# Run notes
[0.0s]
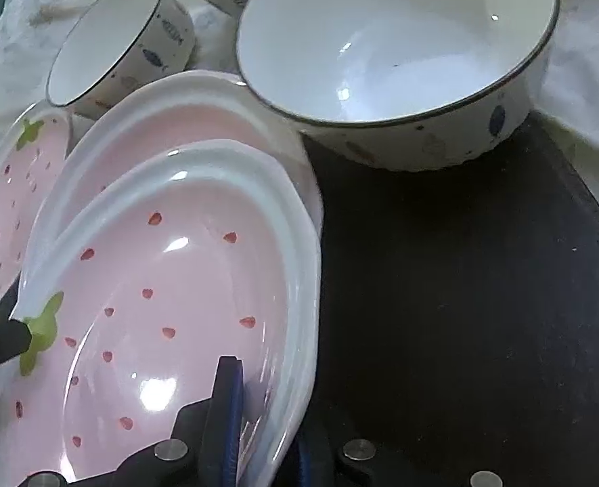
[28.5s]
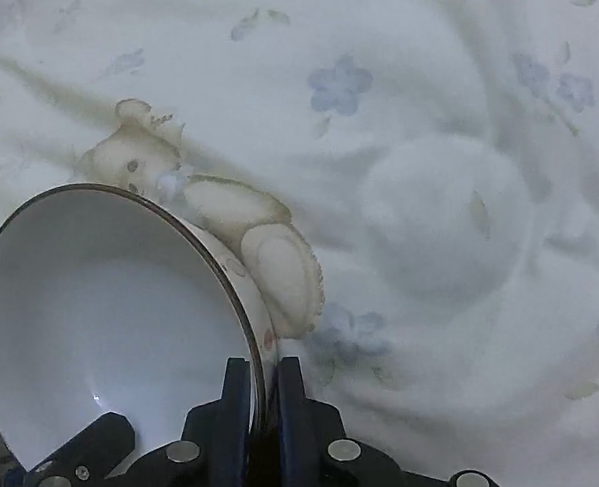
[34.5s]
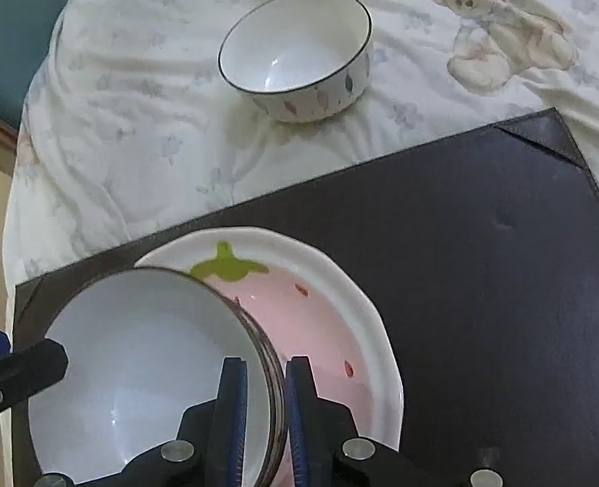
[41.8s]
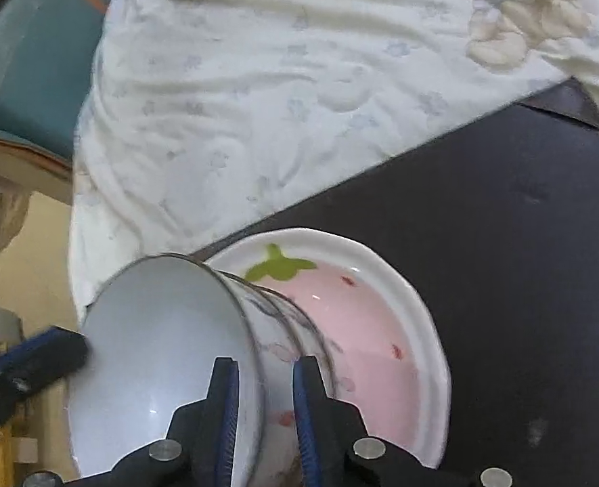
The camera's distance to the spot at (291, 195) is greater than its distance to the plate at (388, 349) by 11 centimeters.
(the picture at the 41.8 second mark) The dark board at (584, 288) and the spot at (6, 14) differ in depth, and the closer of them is the dark board at (584, 288).
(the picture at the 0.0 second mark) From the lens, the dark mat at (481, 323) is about 13 centimeters away.
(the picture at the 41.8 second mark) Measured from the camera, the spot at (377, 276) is 21 centimeters away.
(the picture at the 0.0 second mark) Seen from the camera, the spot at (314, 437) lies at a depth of 8 centimeters.
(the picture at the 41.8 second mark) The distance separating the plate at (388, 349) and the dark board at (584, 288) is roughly 12 centimeters.
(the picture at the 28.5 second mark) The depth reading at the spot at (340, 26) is 14 centimeters.
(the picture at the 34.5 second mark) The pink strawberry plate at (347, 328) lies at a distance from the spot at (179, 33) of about 37 centimeters.
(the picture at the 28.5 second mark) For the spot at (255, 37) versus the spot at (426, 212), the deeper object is the spot at (255, 37).
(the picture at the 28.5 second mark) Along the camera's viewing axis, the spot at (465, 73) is 12 centimeters out.
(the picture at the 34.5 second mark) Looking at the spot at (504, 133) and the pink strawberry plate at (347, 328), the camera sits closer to the pink strawberry plate at (347, 328).
